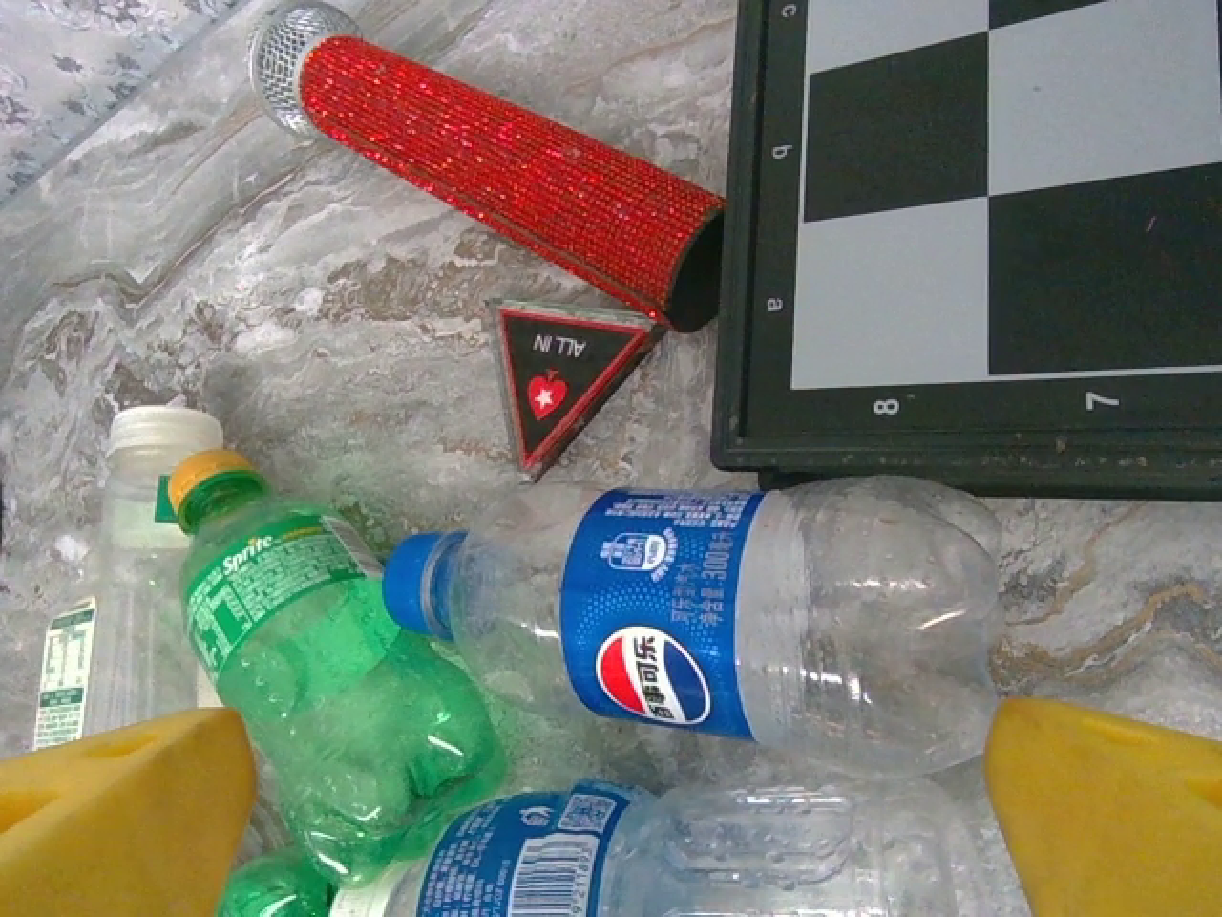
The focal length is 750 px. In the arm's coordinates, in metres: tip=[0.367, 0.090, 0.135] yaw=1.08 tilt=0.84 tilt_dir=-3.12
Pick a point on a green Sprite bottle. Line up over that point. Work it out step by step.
Green Sprite bottle: pixel (316, 669)
Spot straight below the gripper: (771, 709)
Offset right in the picture ≈ -0.128 m
Offset up in the picture ≈ 0.009 m
Picture right, in the arm's axes = (cos(yaw), sin(yaw)) = (cos(1.08), sin(1.08)) = (0.471, 0.882)
Picture up, in the arm's axes = (-sin(yaw), cos(yaw)) = (-0.882, 0.471)
Move = offset right × picture right + offset up × picture up = -0.128 × (0.471, 0.882) + 0.009 × (-0.882, 0.471) = (-0.068, -0.109) m
New position = tip + move = (0.367, 0.090) + (-0.068, -0.109) = (0.299, -0.019) m
Length of the move = √((-0.068)² + (-0.109)²) = 0.128 m
Lined up to begin with (within 0.02 m)? 0.128 ≥ 0.02, so no
